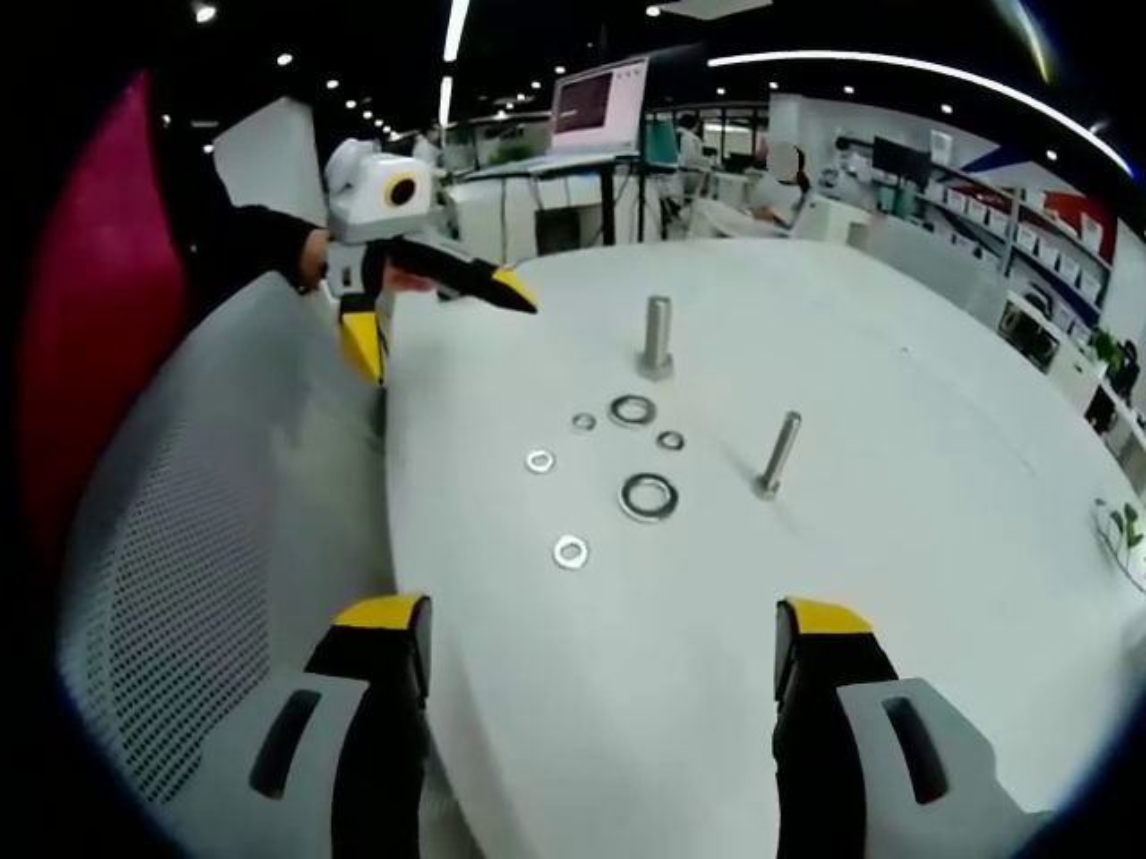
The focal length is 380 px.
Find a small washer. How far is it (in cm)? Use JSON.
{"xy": [641, 482], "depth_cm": 23.1}
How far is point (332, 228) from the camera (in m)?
0.190
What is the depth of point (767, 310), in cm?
42.5
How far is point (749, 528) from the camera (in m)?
0.201
